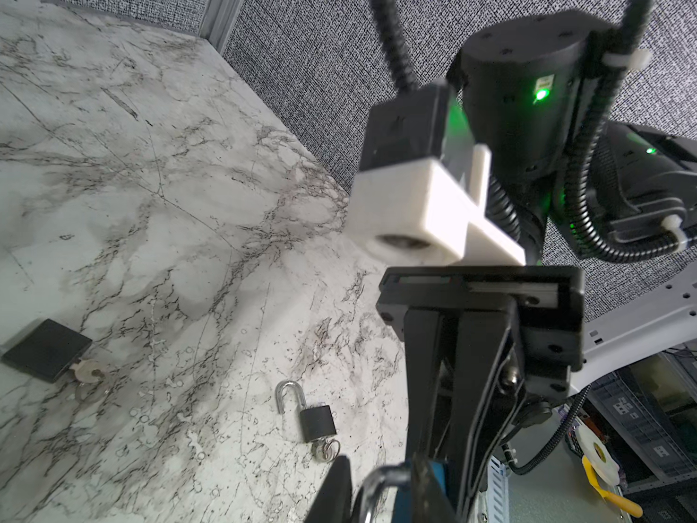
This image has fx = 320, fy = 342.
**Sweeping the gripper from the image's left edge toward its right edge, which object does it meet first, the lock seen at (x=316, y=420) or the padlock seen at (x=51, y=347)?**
The padlock.

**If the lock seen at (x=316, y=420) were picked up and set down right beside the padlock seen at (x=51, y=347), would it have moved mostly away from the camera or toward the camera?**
Toward the camera.

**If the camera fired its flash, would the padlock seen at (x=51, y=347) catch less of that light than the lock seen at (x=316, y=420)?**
No.

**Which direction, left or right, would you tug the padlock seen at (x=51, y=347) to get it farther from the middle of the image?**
Left.

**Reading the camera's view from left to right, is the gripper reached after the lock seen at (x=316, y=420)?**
Yes.

